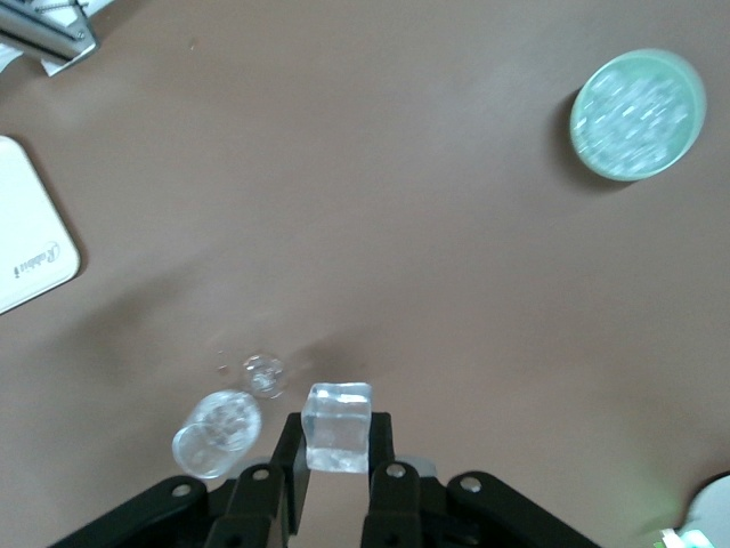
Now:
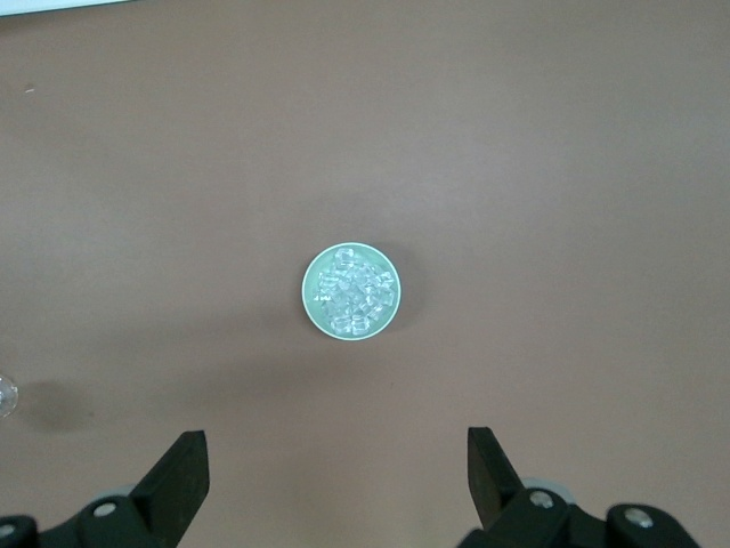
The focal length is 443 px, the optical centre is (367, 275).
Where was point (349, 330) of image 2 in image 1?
[642, 166]
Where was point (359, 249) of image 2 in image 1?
[624, 67]
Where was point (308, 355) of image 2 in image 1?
[584, 223]
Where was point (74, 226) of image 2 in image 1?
[284, 174]
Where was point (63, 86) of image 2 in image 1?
[225, 28]
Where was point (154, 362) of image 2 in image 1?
[413, 289]
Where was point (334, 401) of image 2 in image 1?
[629, 264]
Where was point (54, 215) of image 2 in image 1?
[260, 170]
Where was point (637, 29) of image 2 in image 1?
out of view
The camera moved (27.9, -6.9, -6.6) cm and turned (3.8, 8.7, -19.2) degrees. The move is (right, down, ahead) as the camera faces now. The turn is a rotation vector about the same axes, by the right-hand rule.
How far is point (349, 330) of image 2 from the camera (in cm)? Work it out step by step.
Match in image 1: (642, 166)
Lens distortion: small
Corrected for the turn = (642, 166) rotated by (-3.8, -8.7, 19.2) degrees = (569, 281)
Disparity in x = 569 − 349 = 220 px
Pixels from centre = 569 − 367 = 202 px
Depth = (focal length × move right − pixels from centre × move ahead) ÷ disparity = (443 × 27.9 − 202 × (-6.6)) ÷ 220 = (12359.7 − (-1333.2)) ÷ 220 = 13692.9 ÷ 220 = 62.2 cm
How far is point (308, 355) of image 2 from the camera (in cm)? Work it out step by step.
Match in image 1: (584, 223)
Lens distortion: small
Corrected for the turn = (584, 223) rotated by (-3.8, -8.7, 19.2) degrees = (507, 313)
Disparity in x = 507 − 308 = 199 px
Pixels from centre = 507 − 367 = 140 px
Depth = (focal length × move right − pixels from centre × move ahead) ÷ disparity = (443 × 27.9 − 140 × (-6.6)) ÷ 199 = (12359.7 − (-924)) ÷ 199 = 13283.7 ÷ 199 = 66.8 cm
